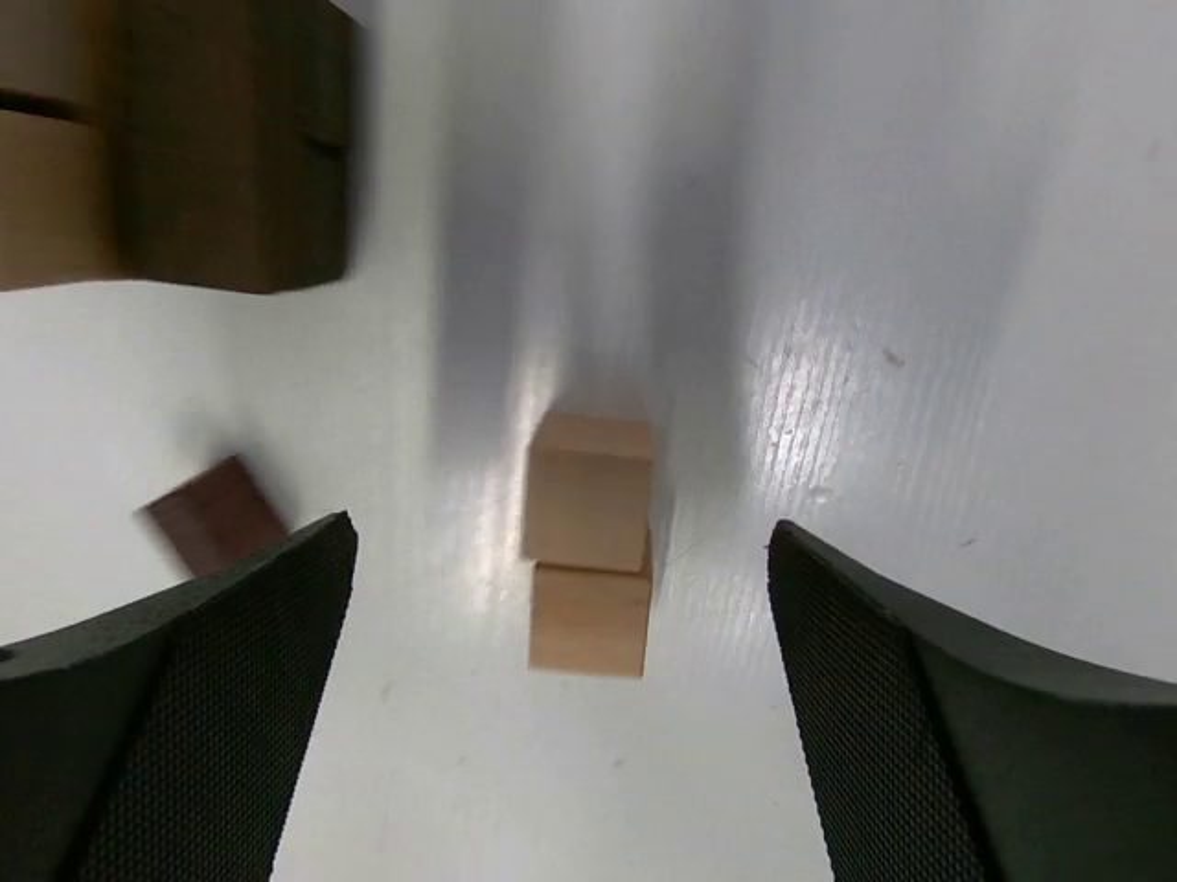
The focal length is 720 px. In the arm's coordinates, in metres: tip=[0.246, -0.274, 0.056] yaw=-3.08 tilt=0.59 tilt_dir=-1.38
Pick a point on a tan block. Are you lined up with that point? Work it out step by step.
Tan block: at (591, 467)
Where the gripper would land: (569, 494)
Offset right in the image ≈ 0.004 m
Offset up in the image ≈ 0.007 m
Image right, in the arm's axes = (cos(yaw), sin(yaw)) = (cos(-3.08), sin(-3.08)) = (-0.998, -0.062)
Image up, in the arm's axes = (-sin(yaw), cos(yaw)) = (0.062, -0.998)
Move = offset right × image right + offset up × image up = 0.004 × (-0.998, -0.062) + 0.007 × (0.062, -0.998) = (-0.004, -0.007) m
New position = tip + move = (0.246, -0.274) + (-0.004, -0.007) = (0.242, -0.281) m
Length of the move = √((-0.004)² + (-0.007)²) = 0.008 m
Lined up (within 0.02 m)? 0.008 < 0.02, so yes
